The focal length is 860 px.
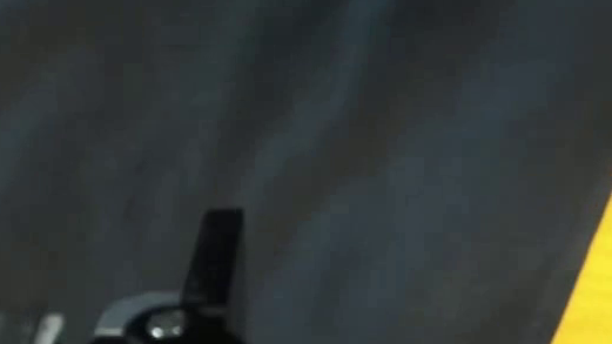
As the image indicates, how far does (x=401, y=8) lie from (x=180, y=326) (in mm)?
102

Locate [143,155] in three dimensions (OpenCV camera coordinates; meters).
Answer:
(-0.037, -0.004, 0.196)

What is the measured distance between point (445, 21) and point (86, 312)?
0.107 m

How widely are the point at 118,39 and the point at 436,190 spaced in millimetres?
80

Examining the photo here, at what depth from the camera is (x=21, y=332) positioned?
0.110 meters

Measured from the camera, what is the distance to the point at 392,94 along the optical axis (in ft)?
0.642

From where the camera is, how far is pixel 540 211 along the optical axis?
206 mm

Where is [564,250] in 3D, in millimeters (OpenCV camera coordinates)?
(63, 19, 209)

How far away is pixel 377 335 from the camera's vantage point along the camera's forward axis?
0.212 metres

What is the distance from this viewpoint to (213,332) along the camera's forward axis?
113 millimetres

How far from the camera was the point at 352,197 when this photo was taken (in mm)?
202

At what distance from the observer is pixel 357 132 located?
7.78 inches

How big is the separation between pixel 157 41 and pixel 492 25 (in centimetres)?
7.5

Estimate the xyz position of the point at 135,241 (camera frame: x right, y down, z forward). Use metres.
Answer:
(-0.039, 0.016, 0.202)

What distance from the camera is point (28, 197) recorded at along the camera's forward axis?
0.197m

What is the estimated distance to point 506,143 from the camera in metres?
0.201

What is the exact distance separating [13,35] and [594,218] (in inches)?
5.54

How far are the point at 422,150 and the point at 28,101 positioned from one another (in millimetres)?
89
